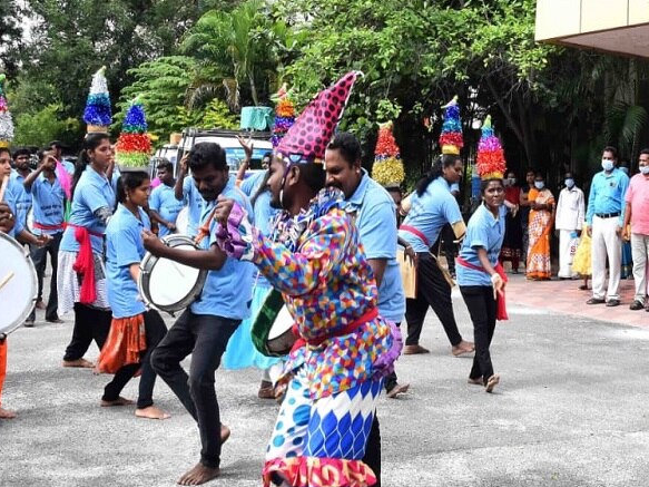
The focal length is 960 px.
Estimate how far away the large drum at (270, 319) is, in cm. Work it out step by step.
Endpoints: (273, 289), (273, 357)
Actual span ≈ 27.0 cm
Span in the image = 357 - 289 = 68 px
Distance = focal length * actual span / span in the image = 960 * 27.0 / 68 = 381.2 cm
